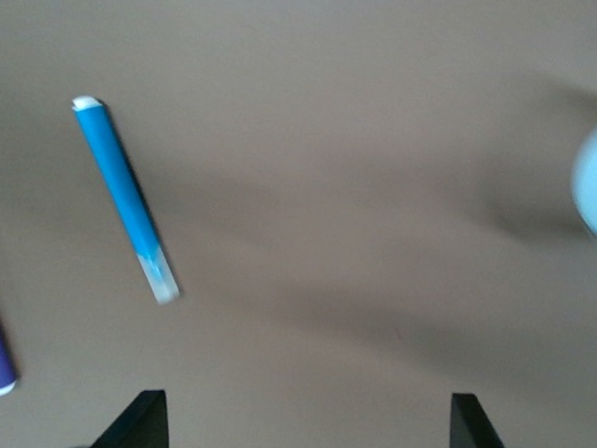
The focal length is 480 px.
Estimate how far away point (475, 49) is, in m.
0.258
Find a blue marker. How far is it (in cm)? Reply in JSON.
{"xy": [90, 112], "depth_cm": 27.5}
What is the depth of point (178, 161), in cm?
29.1
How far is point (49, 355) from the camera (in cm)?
34.6
